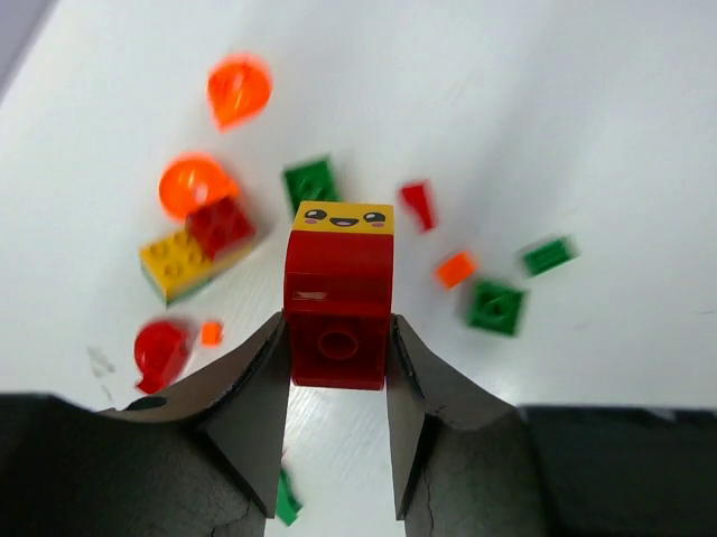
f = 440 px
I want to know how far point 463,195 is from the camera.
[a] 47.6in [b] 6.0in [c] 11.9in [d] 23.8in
c
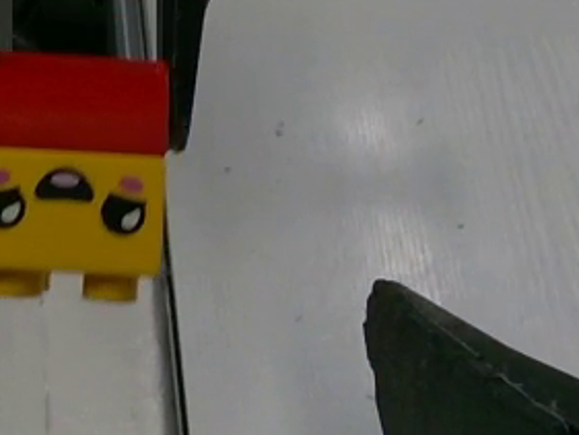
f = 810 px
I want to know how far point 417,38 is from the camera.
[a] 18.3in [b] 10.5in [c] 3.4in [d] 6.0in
a
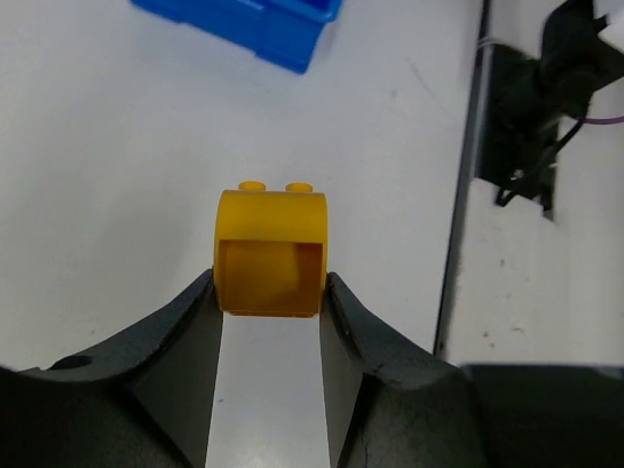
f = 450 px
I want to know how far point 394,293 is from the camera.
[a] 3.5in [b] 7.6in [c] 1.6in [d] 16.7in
d
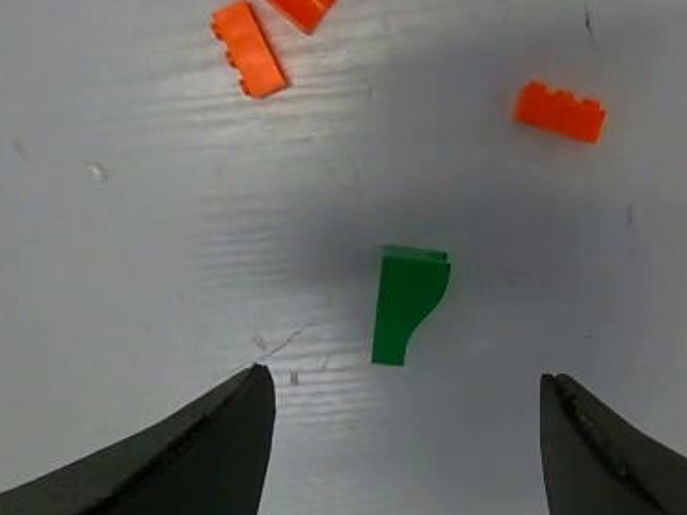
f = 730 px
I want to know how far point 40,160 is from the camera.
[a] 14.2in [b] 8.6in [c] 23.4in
b
